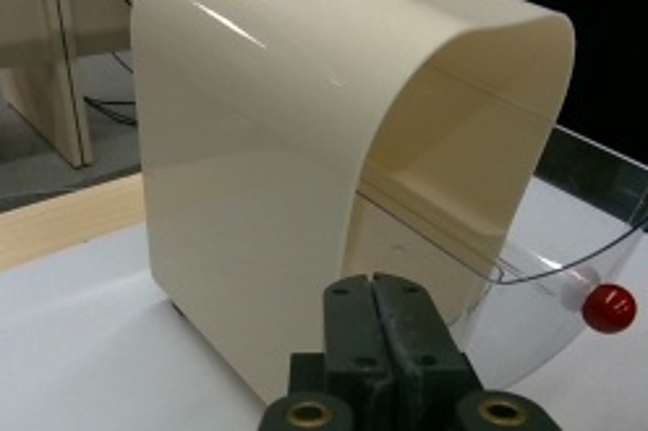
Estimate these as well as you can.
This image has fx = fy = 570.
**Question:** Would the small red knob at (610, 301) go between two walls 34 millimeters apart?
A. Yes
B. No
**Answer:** A. Yes

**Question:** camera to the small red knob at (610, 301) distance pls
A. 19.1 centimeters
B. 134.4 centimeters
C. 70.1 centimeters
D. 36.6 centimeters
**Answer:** A. 19.1 centimeters

